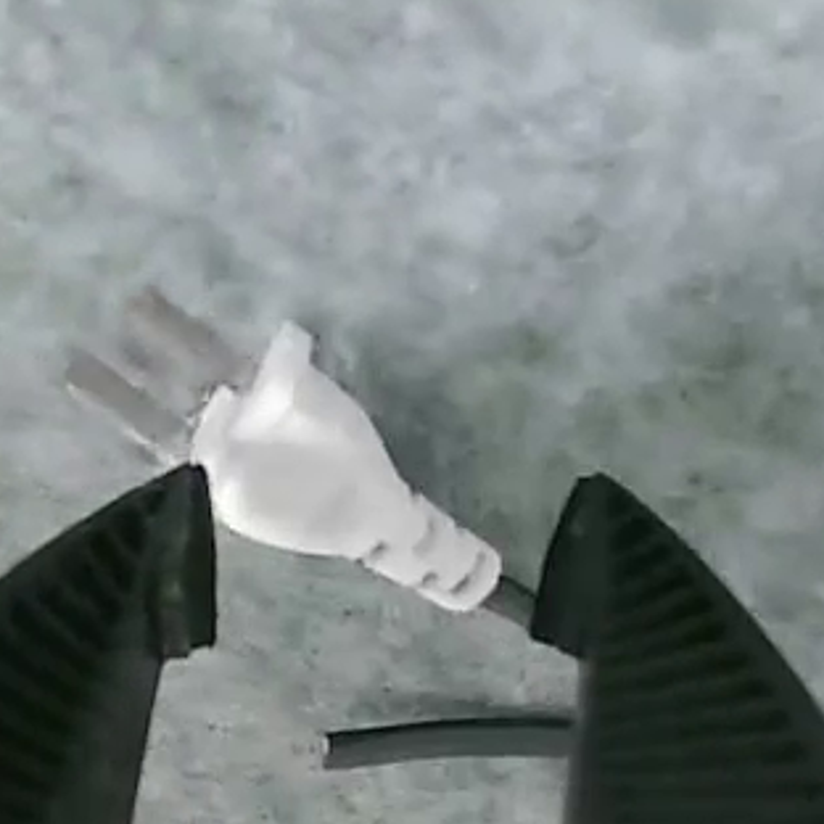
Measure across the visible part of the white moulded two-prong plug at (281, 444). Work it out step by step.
True size ≈ 5.3 cm
Endpoints: (130, 308), (466, 611)
Size in pixels = √((466 - 130)² + (611 - 308)²) = 452 px
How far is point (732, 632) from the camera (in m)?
0.098
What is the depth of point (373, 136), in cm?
12.4
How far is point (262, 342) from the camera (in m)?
0.136
